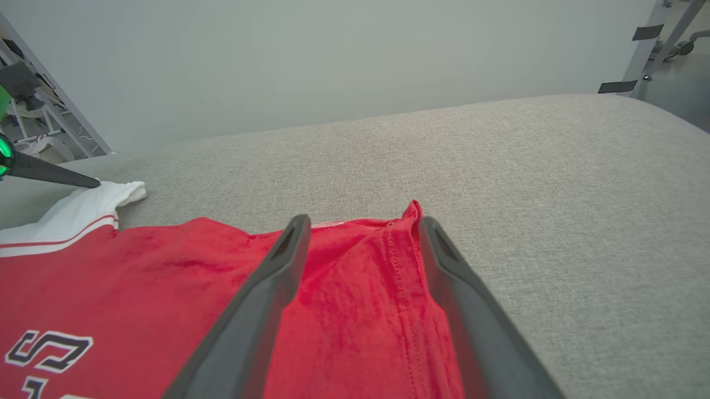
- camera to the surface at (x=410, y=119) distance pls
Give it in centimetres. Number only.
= 31
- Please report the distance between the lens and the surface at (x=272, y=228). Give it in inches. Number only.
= 8
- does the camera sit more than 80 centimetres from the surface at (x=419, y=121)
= no
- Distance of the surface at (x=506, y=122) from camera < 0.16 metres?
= no
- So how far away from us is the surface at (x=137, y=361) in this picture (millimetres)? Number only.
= 142
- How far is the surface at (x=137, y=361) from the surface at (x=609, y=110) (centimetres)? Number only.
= 44
